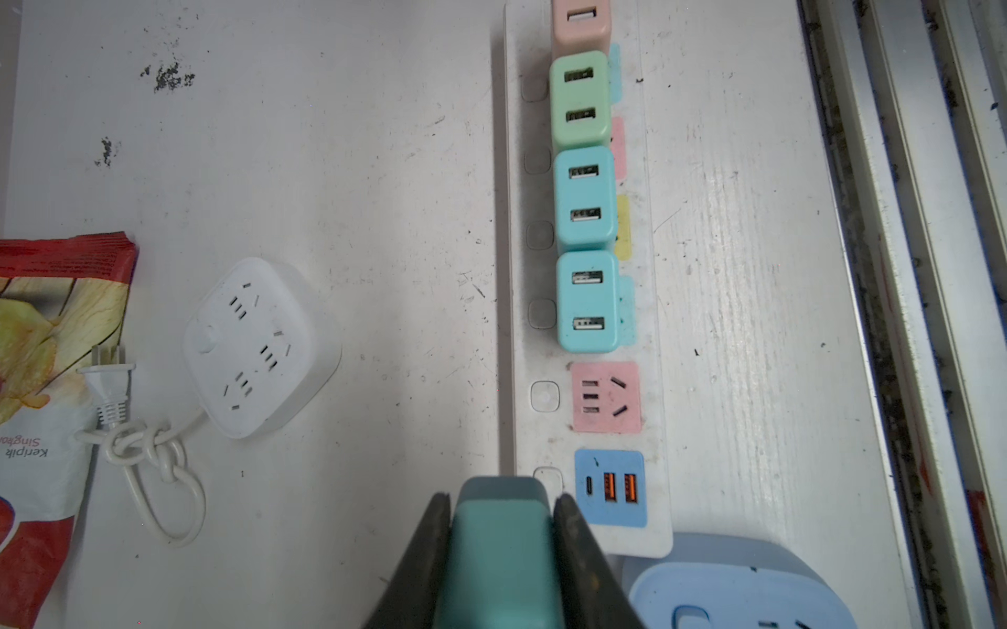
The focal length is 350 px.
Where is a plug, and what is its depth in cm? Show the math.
Location: (578, 73)
Edge pixels: (577, 54), (582, 147)
Size in pixels = sqrt((582 - 577)^2 + (147 - 54)^2) = 93 px
Physical size ≈ 4.0 cm
Depth = focal length * physical size / size in pixels = 350 * 4.0 / 93 = 15.1 cm
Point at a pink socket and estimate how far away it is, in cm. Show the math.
Location: (582, 35)
Edge pixels: (552, 29), (612, 28)
Size in pixels = sqrt((612 - 552)^2 + (29 - 28)^2) = 60 px
Physical size ≈ 2.6 cm
Depth = focal length * physical size / size in pixels = 350 * 2.6 / 60 = 15.2 cm
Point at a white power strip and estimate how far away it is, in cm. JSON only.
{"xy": [631, 527], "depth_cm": 17.7}
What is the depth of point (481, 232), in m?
0.240
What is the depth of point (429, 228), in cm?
24.9
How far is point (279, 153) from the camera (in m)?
0.286
